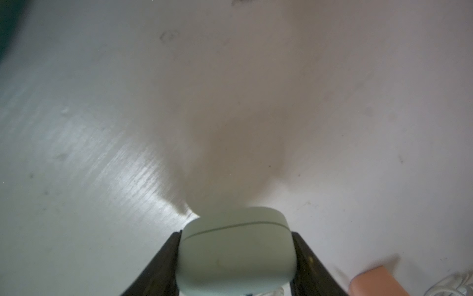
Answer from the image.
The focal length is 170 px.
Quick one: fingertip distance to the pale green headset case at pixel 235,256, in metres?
0.023 m
